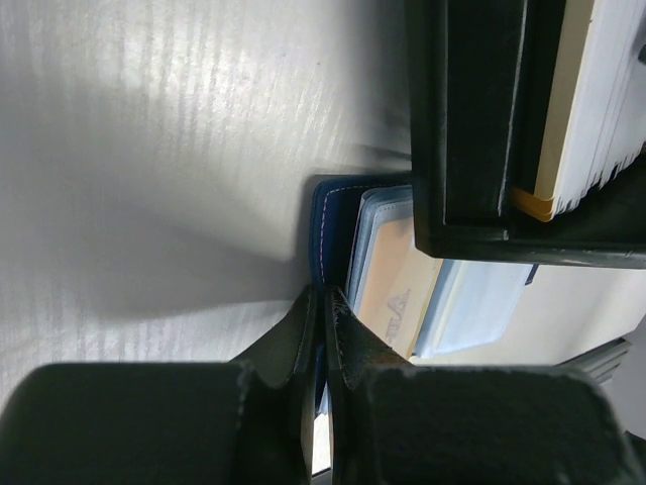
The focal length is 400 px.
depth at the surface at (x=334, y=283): 0.15 m
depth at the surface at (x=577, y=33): 0.09 m
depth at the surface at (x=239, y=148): 0.11 m
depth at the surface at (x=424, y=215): 0.12 m
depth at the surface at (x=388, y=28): 0.12 m
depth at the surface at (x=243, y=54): 0.10 m
